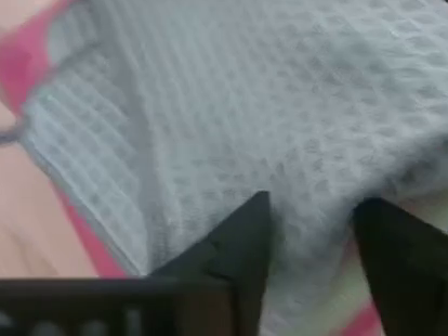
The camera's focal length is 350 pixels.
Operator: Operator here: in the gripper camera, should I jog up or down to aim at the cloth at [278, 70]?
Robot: up
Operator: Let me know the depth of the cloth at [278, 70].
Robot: 122 millimeters
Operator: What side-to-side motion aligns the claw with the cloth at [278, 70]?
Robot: left 10 millimeters
